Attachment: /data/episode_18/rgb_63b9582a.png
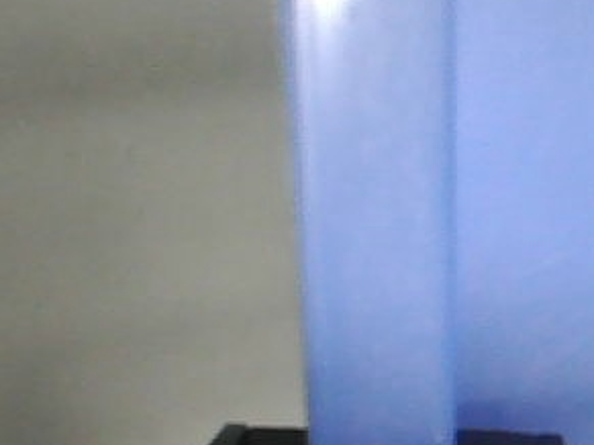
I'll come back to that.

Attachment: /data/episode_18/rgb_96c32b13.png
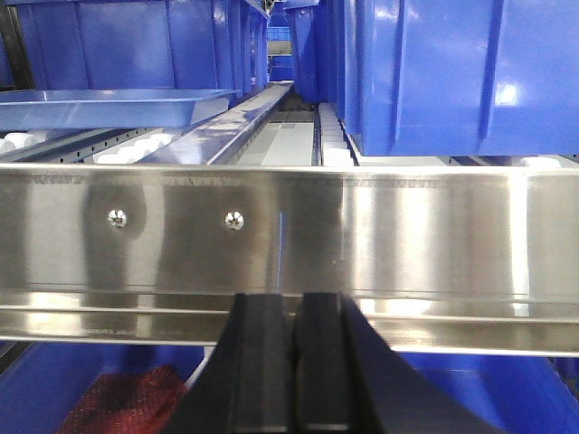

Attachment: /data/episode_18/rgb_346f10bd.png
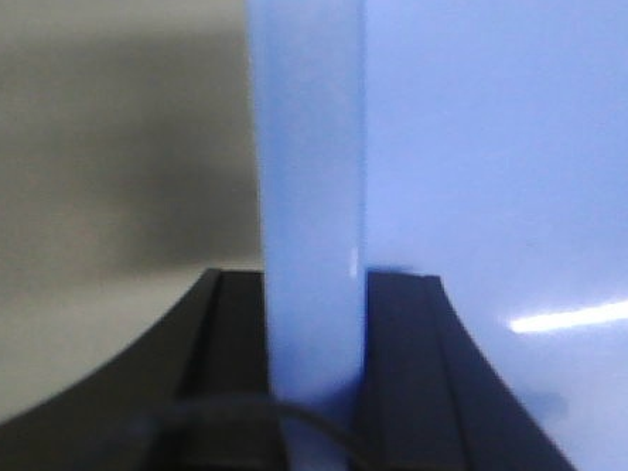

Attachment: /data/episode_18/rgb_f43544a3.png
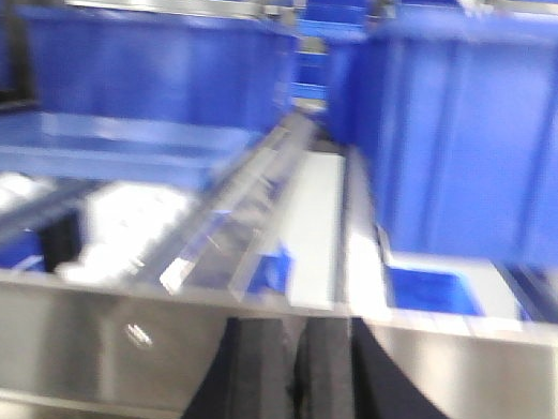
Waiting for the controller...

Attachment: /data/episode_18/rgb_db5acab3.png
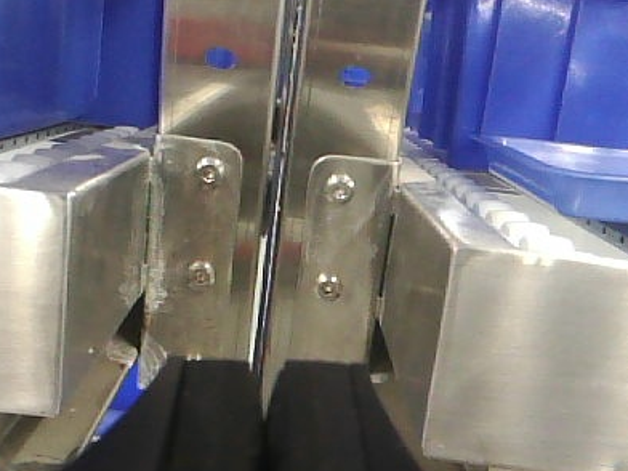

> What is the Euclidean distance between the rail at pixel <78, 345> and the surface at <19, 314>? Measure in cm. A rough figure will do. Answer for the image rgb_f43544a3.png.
3 cm
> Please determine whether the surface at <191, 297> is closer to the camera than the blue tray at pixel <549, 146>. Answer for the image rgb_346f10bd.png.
Yes
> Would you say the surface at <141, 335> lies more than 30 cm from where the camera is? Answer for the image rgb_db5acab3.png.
Yes
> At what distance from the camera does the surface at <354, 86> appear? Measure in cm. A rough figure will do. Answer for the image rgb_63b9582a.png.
8 cm
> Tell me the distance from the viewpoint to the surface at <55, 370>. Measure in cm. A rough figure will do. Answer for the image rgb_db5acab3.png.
23 cm
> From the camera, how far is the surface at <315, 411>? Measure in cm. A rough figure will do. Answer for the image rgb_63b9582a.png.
8 cm
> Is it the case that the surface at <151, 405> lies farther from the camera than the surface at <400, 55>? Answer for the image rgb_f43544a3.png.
No
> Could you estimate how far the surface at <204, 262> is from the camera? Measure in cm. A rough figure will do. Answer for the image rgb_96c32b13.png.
23 cm
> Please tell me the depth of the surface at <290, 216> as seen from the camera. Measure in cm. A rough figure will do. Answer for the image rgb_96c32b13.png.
22 cm
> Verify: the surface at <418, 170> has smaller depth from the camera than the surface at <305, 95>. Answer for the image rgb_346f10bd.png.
No
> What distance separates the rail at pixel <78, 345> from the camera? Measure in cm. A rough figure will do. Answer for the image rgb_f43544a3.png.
26 cm
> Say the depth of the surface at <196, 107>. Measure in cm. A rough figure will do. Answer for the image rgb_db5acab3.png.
35 cm
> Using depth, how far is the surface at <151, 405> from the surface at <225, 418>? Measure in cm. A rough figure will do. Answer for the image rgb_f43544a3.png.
20 cm
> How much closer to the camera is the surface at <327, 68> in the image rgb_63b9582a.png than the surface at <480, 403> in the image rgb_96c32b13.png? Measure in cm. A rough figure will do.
74 cm
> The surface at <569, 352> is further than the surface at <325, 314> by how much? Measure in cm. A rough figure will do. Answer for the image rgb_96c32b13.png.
13 cm
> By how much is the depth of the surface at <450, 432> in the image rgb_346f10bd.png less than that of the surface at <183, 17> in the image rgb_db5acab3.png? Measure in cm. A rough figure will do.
27 cm
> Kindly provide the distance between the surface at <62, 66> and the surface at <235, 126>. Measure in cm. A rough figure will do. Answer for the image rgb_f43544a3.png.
25 cm
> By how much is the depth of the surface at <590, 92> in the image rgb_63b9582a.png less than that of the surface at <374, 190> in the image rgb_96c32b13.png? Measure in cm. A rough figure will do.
10 cm
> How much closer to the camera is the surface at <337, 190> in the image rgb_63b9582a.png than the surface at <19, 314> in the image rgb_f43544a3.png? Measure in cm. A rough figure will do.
18 cm
